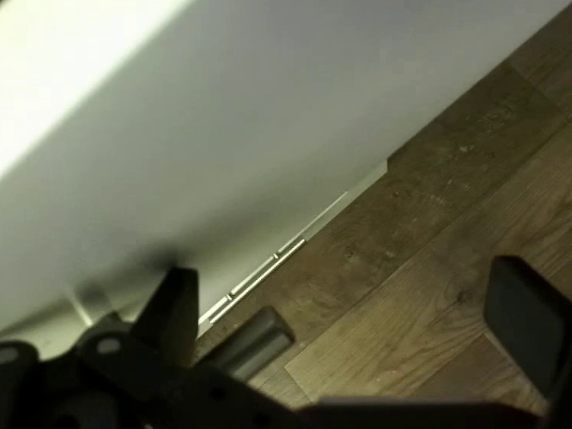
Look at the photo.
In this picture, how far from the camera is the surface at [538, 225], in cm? 89.5 centimeters
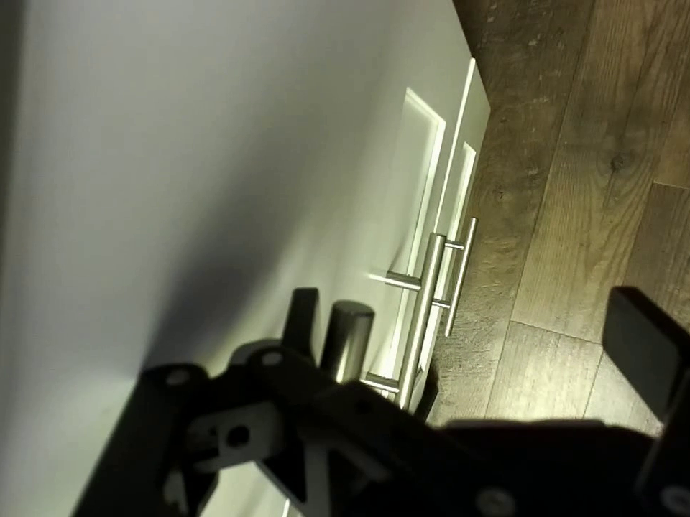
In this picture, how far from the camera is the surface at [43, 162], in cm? 7.9 centimeters
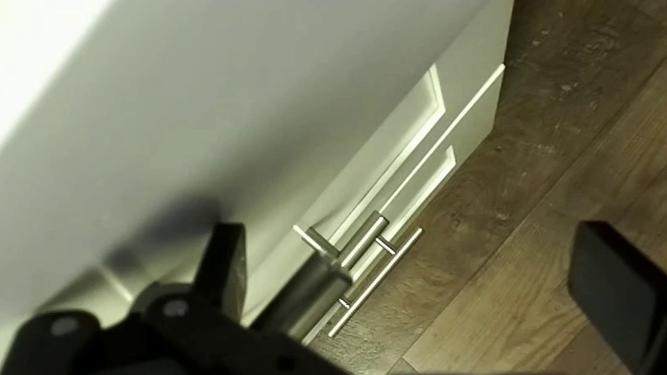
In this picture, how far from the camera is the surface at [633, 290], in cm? 13.6 centimeters
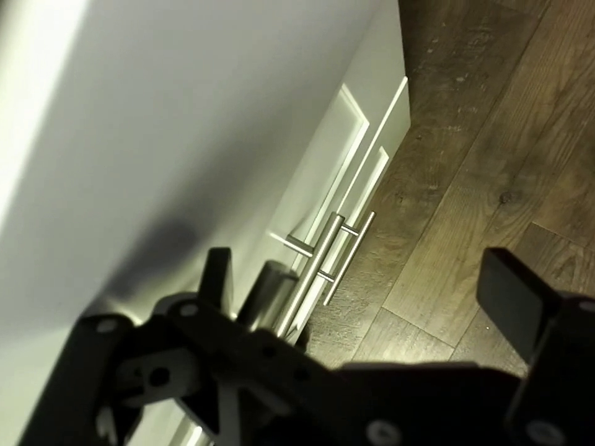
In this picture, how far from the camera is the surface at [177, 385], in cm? 11.4 centimeters
